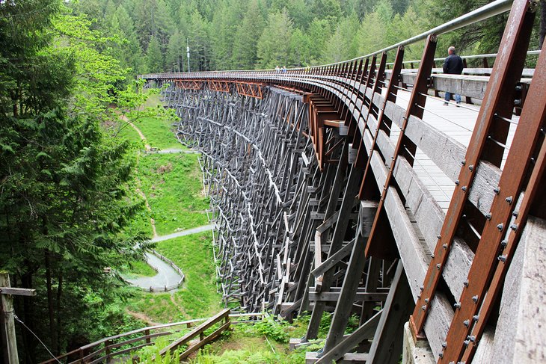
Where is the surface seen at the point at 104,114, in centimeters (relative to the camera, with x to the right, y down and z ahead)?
(-547, -218, 1454)

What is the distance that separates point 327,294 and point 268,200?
32.1 ft

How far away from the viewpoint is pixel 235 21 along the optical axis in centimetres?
7506

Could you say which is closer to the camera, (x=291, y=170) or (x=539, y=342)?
(x=539, y=342)

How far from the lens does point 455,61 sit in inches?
226

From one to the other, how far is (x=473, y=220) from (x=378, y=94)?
8.83 feet

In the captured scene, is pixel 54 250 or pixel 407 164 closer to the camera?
pixel 407 164

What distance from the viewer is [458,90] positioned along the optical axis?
2.37 m

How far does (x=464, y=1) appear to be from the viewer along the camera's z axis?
1509 cm

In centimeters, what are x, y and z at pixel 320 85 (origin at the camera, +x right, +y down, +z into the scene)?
(129, -263, 1221)

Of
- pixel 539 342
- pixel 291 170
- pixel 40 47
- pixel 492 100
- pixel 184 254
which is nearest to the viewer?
pixel 539 342

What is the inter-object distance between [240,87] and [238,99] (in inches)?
38.7

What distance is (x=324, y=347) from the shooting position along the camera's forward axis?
5191 millimetres

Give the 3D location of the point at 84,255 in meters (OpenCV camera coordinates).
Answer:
(-3.72, 1.46, 8.86)

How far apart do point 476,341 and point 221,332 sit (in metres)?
7.13

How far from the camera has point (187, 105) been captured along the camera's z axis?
133 ft

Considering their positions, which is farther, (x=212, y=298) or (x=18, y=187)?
(x=212, y=298)

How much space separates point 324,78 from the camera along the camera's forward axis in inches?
539

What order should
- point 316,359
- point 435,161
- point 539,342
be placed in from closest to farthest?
1. point 539,342
2. point 435,161
3. point 316,359

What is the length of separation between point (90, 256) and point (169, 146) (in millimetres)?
30679

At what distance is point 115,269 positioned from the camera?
10.1m

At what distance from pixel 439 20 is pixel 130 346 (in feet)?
50.2

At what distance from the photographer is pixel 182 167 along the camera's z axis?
109 ft
